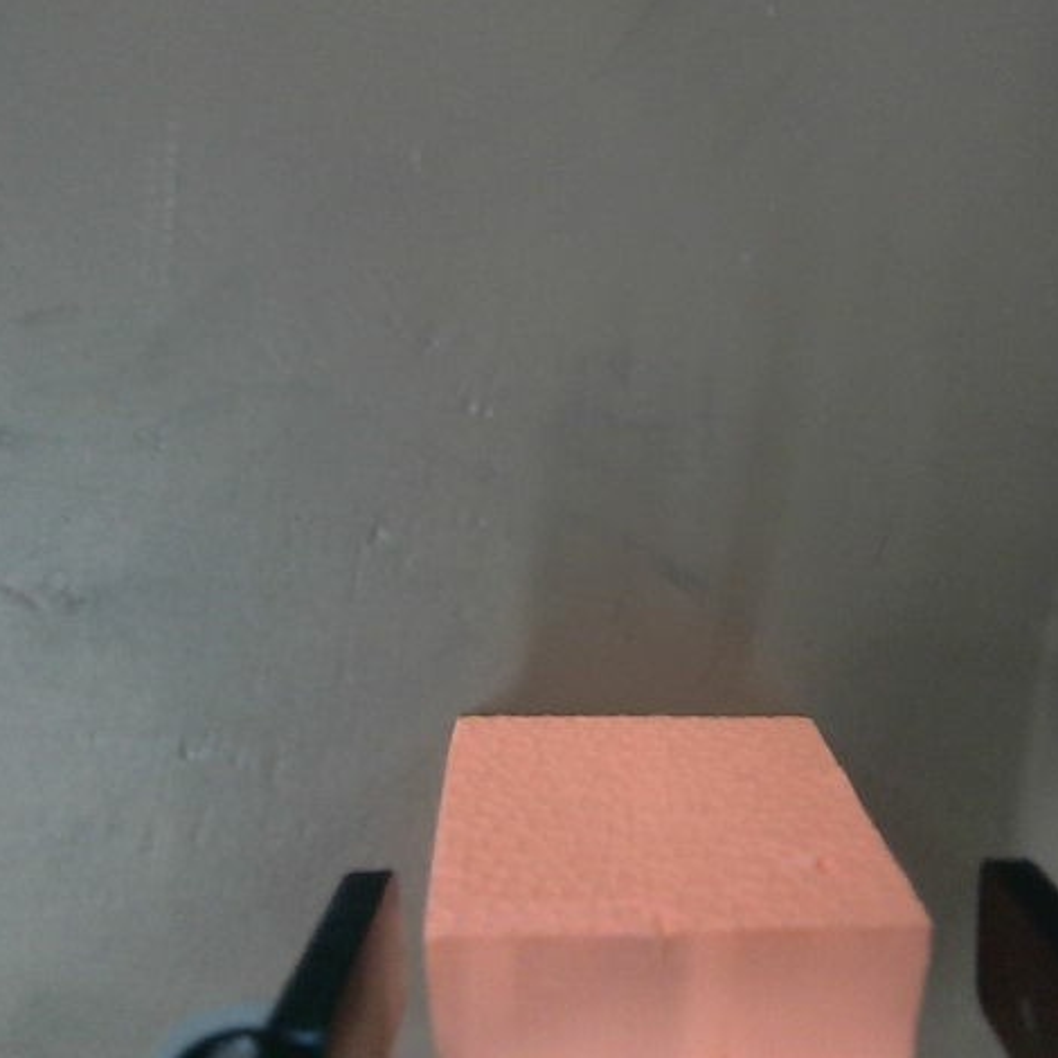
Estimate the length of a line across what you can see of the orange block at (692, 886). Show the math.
True size ≈ 5.7 cm
Endpoints: (431, 886), (910, 886)
Size in the image = 910 - 431 = 479 px
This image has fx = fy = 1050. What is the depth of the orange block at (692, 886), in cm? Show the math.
Depth = focal length · true size / size in the image = 1050 · 5.7 / 479 = 12.5 cm
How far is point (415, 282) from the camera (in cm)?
15.9
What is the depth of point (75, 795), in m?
0.17
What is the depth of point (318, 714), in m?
0.17
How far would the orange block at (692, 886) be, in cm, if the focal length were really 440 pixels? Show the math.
Depth = focal length · true size / size in the image = 440 · 5.7 / 479 = 5.2 cm
